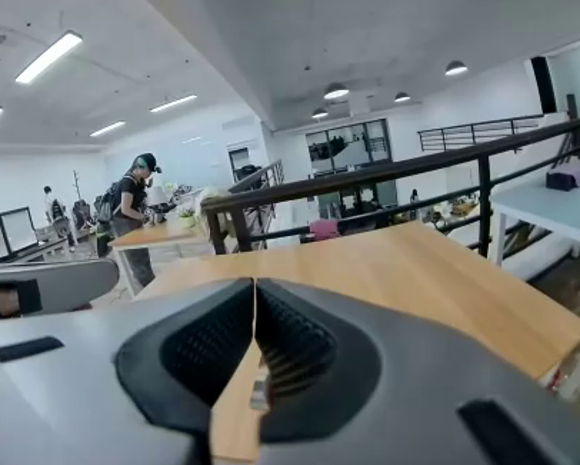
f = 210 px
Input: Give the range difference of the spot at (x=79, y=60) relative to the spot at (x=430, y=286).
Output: 4.0ft
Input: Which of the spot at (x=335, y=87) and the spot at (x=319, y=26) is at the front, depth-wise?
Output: the spot at (x=319, y=26)
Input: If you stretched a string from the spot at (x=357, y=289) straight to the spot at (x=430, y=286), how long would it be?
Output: 0.7ft
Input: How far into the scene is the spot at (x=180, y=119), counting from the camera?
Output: 15.3ft
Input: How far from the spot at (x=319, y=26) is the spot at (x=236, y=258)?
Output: 13.4ft
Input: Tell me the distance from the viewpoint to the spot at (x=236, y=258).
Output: 3.2ft
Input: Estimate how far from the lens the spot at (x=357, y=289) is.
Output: 2.1ft
